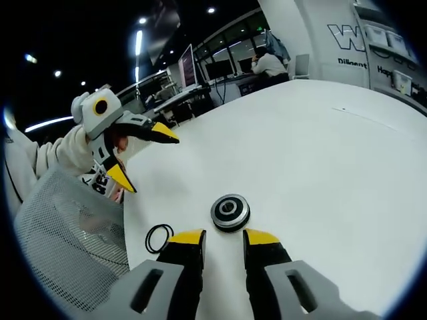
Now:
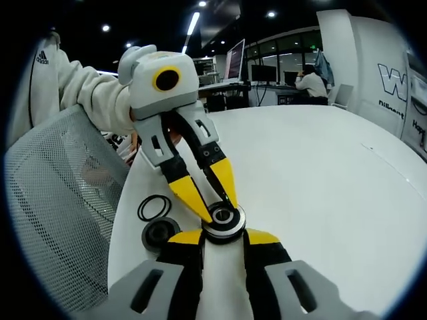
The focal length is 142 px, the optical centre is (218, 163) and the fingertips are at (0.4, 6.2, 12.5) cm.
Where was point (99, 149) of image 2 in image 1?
[87, 197]
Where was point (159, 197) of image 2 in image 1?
[160, 227]
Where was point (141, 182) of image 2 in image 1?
[139, 215]
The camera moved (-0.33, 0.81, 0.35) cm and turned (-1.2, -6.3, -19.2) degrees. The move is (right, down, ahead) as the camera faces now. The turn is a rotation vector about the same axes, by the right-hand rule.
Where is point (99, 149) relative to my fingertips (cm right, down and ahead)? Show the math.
Match in image 1: (87, 197)
Lens distortion: too large to triangulate
Depth by eye ≈ 20.4 cm
Right of the camera ≈ -23.6 cm
Down from the camera ≈ -2.9 cm
From the fingertips = (right, down, depth) − fingertips = (-23.6, -2.9, 20.4) − (0.4, 6.2, 12.5) = (-24.0, -9.1, 7.9) cm
If I closed now, would that point be between the fingertips? no
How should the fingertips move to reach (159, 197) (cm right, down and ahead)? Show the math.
Match in image 1: (160, 227)
Lens distortion: too large to triangulate
Depth by eye ≈ 18.0 cm
Right of the camera ≈ -8.3 cm
Down from the camera ≈ 4.7 cm
From the fingertips = (right, down, depth) − fingertips = (-8.3, 4.7, 18.0) − (0.4, 6.2, 12.5) = (-8.7, -1.5, 5.5) cm
If I closed now, would that point be between the fingertips? no
